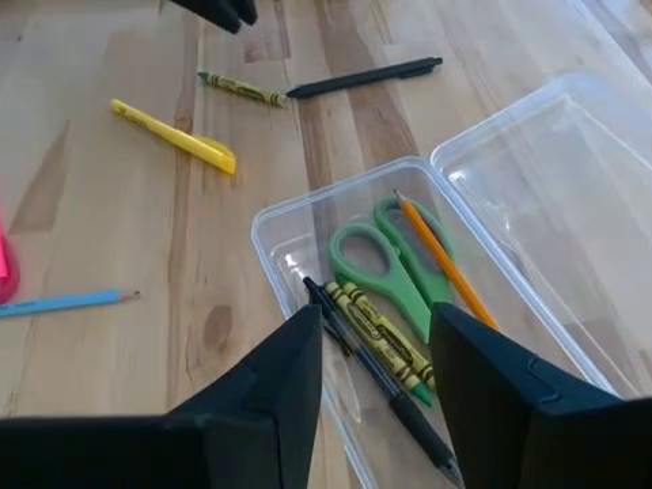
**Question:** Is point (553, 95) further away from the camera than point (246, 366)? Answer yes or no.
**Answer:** Yes.

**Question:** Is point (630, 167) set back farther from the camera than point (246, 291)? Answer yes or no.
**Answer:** Yes.

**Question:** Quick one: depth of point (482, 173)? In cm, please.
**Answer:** About 33.3 centimetres.

